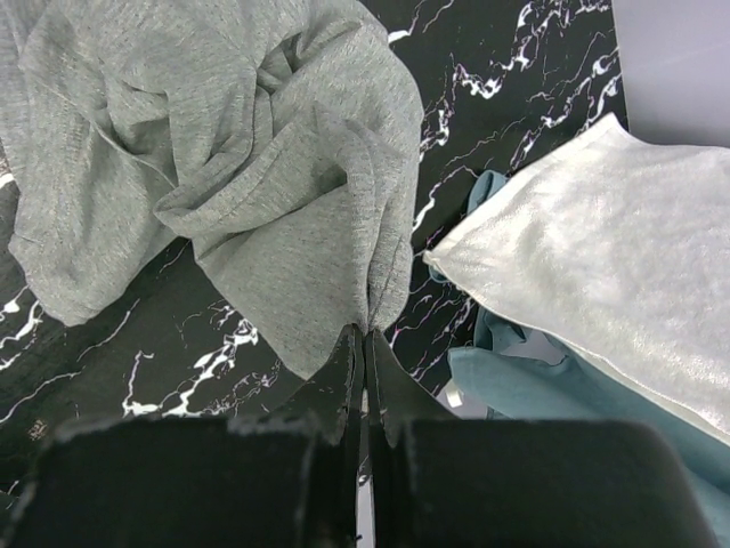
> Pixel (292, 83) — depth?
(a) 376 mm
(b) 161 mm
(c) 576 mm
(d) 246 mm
(d) 246 mm
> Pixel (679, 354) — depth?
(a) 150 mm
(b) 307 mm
(b) 307 mm
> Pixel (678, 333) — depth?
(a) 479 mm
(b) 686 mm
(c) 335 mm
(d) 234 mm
(c) 335 mm
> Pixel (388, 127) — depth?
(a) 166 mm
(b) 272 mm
(b) 272 mm
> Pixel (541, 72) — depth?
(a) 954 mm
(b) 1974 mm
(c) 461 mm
(c) 461 mm
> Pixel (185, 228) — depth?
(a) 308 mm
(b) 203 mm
(b) 203 mm
